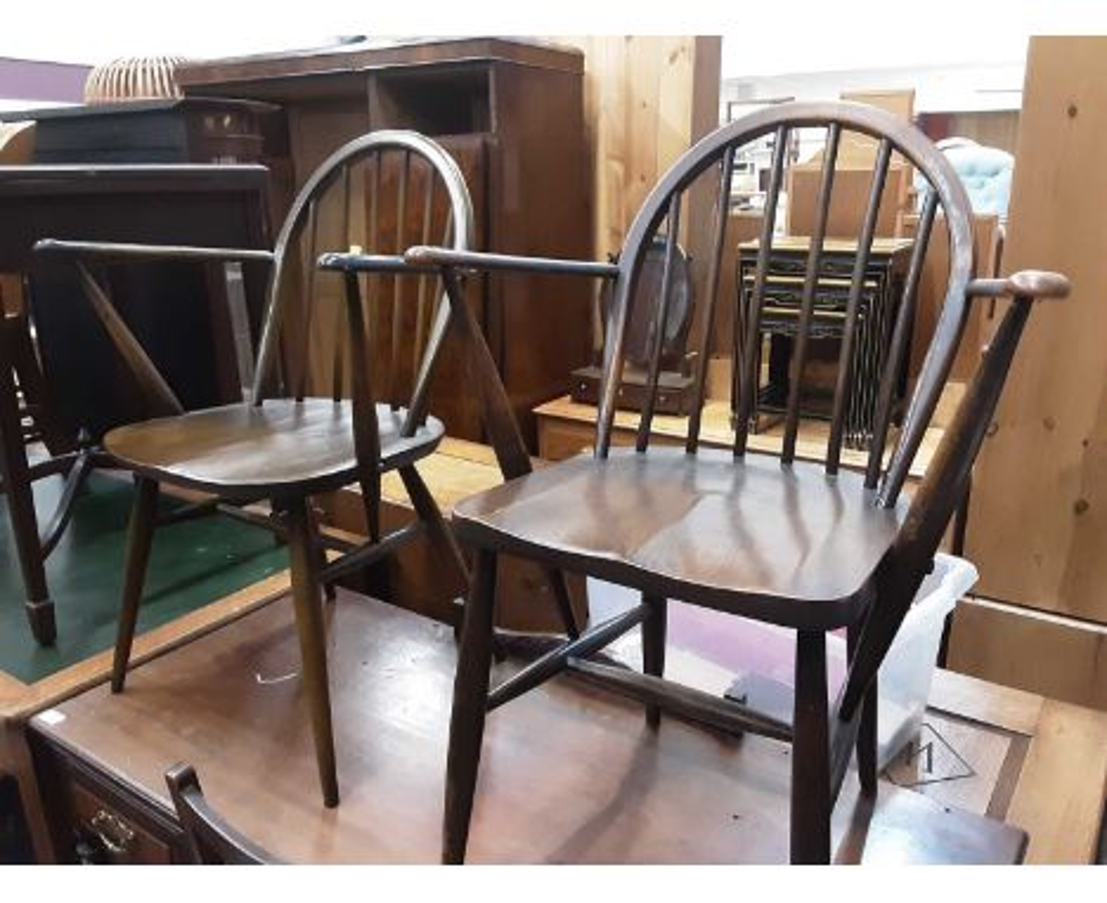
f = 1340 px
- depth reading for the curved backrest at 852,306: 1.4 m
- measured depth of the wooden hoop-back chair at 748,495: 1.4 m
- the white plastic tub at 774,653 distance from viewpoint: 1.8 m
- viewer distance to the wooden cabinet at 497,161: 2.4 m
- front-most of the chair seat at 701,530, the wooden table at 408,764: the chair seat
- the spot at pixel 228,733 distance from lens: 1.6 m
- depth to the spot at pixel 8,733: 1.6 m
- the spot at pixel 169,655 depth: 1.8 m
